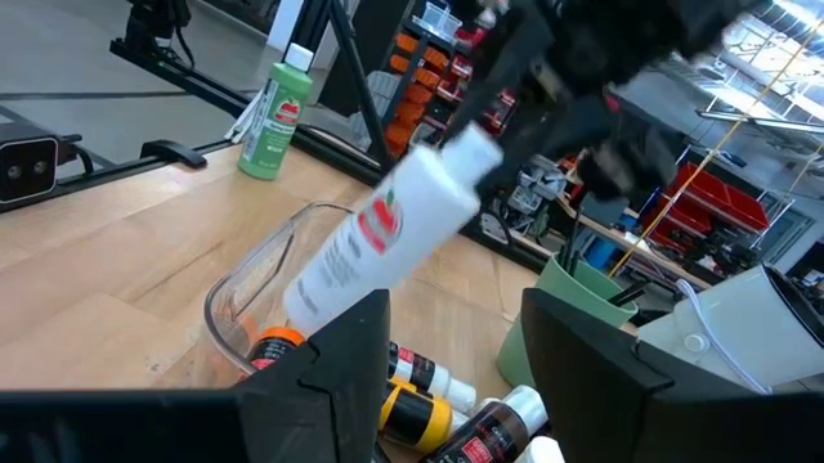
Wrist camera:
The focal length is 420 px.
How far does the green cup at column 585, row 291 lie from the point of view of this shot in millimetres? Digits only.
342
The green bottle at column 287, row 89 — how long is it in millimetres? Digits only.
161
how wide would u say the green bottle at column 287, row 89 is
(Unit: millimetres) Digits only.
45
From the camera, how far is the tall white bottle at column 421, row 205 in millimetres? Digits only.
212
